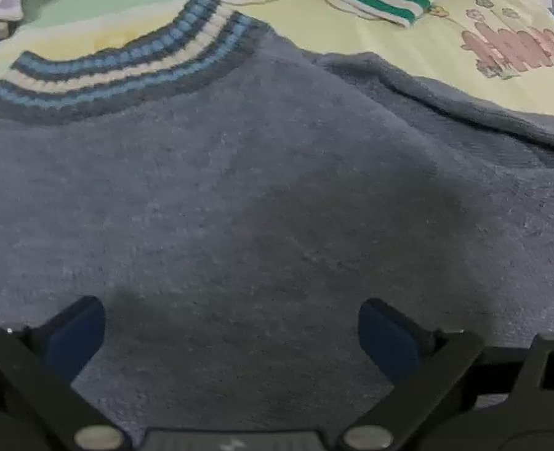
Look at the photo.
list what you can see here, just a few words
grey sweater, printed yellow sheet, green and white striped fabric, gripper fingers
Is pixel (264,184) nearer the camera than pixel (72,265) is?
No
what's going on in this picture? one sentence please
a black gripper with dark blue fingertips is over a grey knit sweater laid out on a pale yellow printed sheet.
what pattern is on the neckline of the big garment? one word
stripes
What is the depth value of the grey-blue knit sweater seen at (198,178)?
20.7 centimetres
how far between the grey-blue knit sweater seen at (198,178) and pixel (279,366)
9.3 centimetres
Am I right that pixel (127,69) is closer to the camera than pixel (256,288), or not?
No
